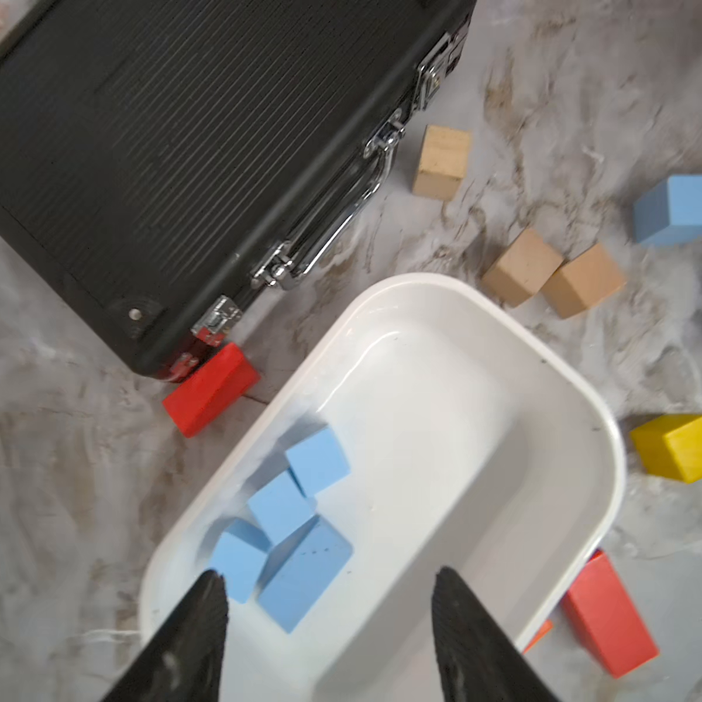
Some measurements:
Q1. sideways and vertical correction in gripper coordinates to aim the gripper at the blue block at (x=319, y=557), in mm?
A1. 7 mm left, 119 mm down.

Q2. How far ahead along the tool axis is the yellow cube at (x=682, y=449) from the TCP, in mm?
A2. Approx. 118 mm.

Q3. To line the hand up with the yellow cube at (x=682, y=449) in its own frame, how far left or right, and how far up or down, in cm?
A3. 20.3 cm right, 5.6 cm down.

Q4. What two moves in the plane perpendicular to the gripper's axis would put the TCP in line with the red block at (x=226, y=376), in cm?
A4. 6.8 cm left, 3.5 cm down.

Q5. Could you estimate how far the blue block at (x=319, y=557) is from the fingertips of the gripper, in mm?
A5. Approx. 156 mm.

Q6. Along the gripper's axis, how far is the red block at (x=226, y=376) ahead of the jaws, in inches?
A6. Approx. 6.4 in.

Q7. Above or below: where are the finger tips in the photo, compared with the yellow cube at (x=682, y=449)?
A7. Below.

